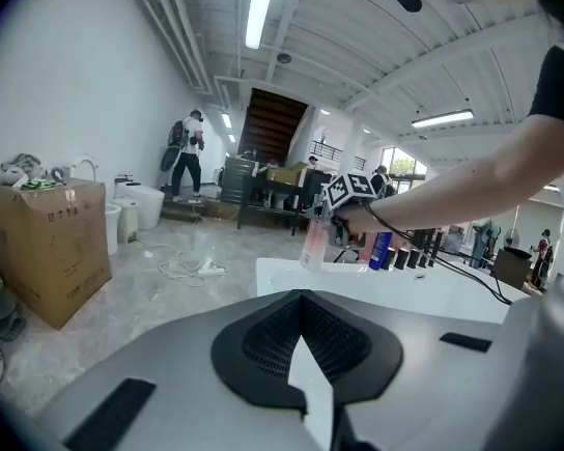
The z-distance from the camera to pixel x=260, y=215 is 9.8 feet.
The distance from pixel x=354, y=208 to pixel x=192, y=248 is 5.6 feet.
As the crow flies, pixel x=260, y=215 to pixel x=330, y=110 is 8.8 feet.
